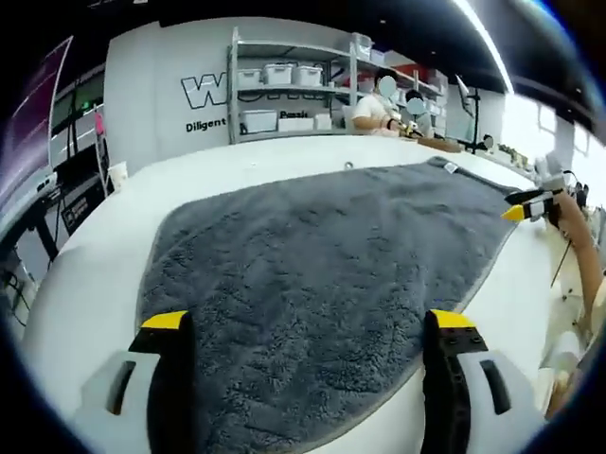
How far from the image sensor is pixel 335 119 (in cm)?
281.6

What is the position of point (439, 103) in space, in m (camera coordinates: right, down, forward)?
(3.271, -3.041, 3.414)

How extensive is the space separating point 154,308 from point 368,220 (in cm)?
22.3

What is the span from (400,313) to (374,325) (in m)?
0.021

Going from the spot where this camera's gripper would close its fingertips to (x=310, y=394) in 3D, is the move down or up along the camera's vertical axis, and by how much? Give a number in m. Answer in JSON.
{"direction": "down", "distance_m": 0.030}

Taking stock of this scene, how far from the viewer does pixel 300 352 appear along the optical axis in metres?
0.093

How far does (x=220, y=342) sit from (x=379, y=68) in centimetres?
349.0

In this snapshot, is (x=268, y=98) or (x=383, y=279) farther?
(x=268, y=98)

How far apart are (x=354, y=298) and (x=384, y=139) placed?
49.73 inches

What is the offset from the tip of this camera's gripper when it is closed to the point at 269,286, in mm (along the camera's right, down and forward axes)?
(-24, -8, 13)

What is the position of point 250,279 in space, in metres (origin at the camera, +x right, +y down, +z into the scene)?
(-0.042, 0.039, 0.142)

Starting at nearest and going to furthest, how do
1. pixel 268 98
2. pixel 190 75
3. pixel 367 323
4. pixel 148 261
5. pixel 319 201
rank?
pixel 367 323 → pixel 148 261 → pixel 319 201 → pixel 190 75 → pixel 268 98

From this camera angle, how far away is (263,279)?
5.63 inches

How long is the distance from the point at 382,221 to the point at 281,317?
15.5 centimetres

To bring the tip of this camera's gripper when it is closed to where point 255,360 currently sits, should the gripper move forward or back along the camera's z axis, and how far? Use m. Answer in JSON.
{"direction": "back", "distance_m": 0.037}

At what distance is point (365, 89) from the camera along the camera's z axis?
246.7cm

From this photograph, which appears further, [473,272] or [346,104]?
[346,104]

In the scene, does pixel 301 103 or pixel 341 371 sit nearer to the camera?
pixel 341 371

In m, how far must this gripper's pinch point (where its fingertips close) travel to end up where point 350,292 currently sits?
0.034

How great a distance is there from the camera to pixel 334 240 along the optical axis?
18.5 centimetres

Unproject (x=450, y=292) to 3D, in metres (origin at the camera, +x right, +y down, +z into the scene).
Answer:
(0.113, 0.052, 0.122)

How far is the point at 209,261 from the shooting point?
0.518ft

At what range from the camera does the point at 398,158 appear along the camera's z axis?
0.575 m

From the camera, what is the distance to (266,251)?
6.77 inches

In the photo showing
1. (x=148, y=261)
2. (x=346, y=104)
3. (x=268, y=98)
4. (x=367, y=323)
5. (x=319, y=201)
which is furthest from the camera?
(x=346, y=104)

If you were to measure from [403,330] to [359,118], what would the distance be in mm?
1675

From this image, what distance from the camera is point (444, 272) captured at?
0.141 metres
